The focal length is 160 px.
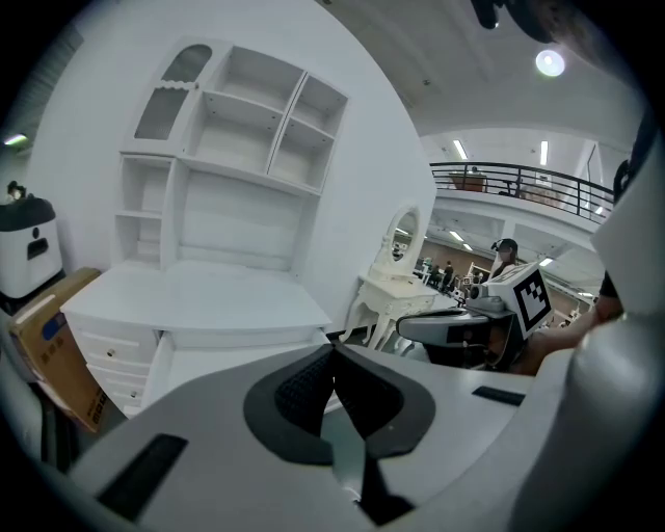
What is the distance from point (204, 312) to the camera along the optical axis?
417 mm

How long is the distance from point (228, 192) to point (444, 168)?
505.1 cm

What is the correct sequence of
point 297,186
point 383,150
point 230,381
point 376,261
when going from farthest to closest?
point 376,261 > point 383,150 > point 297,186 > point 230,381

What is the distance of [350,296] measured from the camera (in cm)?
152.4

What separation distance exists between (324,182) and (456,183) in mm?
4349

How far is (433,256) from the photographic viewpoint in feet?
16.845

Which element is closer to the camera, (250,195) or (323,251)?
(250,195)

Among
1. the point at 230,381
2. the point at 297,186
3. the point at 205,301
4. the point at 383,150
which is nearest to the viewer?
the point at 230,381

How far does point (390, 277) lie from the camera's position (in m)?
1.531

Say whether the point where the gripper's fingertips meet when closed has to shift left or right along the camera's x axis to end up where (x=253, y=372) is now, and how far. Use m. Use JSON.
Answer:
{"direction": "left", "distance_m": 0.045}

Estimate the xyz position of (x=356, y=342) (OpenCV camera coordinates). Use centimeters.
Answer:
(29.4, 84.5, 166.3)

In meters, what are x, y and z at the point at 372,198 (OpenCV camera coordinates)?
(0.356, -0.589, 1.255)

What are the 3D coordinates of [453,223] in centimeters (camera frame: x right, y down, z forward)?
(407.2, -145.8, 434.3)

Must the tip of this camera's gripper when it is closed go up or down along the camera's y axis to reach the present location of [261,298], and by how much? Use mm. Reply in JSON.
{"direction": "down", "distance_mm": 77}

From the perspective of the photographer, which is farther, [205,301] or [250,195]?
[250,195]

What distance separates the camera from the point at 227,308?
1.591 ft

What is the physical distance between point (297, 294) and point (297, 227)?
1.553 ft

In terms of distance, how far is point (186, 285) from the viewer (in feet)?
1.656

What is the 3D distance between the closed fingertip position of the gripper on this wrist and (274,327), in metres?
0.443

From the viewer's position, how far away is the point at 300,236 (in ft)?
3.085

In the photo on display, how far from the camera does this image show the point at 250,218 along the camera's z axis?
0.849m

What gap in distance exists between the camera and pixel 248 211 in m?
0.830

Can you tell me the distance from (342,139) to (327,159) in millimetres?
401

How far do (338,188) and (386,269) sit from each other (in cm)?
89.7

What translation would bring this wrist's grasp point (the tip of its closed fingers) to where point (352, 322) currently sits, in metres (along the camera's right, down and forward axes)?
(0.224, 0.531, 1.497)

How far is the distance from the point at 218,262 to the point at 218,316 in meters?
0.525

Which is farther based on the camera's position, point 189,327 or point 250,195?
point 250,195
